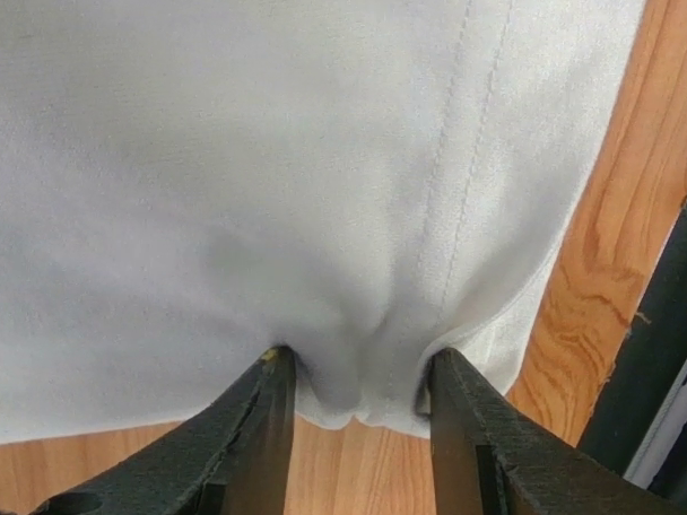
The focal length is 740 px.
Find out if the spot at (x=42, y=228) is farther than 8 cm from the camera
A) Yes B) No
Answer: A
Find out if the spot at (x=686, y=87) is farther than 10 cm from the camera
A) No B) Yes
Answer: B
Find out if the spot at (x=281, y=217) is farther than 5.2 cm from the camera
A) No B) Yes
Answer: B
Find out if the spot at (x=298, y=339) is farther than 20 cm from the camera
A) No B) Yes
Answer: A
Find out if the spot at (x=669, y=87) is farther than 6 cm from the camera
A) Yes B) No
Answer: A
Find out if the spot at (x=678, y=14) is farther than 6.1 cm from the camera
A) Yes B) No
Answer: A
